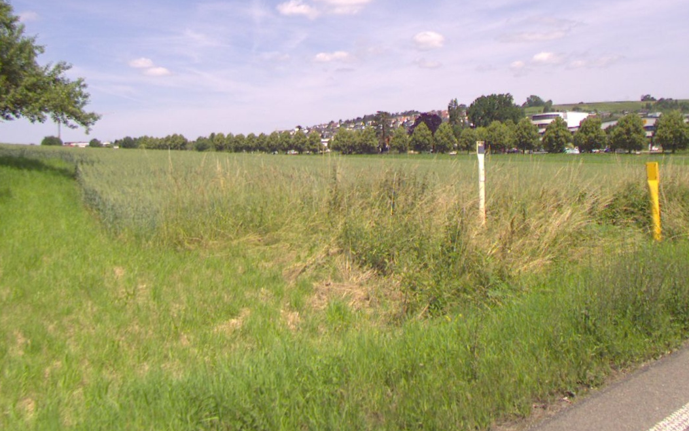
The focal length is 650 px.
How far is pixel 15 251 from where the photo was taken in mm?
8517

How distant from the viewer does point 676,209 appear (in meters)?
9.32

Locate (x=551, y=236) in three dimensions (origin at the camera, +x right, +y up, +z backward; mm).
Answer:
(2354, -219, -7633)

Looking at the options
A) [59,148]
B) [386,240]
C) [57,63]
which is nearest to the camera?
[386,240]

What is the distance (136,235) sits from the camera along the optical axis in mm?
9641

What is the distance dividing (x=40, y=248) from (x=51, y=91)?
44.2ft

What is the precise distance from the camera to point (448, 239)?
306 inches

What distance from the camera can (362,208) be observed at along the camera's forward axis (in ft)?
32.7

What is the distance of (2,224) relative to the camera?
35.6ft

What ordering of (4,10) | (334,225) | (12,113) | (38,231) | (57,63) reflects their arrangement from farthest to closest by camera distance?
(12,113) > (57,63) > (4,10) > (38,231) > (334,225)

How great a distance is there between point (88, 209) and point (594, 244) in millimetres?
9520

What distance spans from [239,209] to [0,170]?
44.1ft

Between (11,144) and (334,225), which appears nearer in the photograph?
(334,225)

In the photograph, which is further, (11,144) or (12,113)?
(11,144)

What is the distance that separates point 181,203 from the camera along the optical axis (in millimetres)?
9600

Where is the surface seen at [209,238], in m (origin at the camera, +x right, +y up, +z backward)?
(-1.91, -0.31, -9.16)

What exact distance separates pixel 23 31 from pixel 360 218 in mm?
20735

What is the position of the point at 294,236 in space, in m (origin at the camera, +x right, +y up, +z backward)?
(-0.72, -0.28, -9.13)

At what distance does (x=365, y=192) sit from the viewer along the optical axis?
1005 cm

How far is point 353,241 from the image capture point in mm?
8214

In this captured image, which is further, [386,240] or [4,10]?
[4,10]

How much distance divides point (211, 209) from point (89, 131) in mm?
14482

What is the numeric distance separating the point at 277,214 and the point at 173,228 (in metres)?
1.49
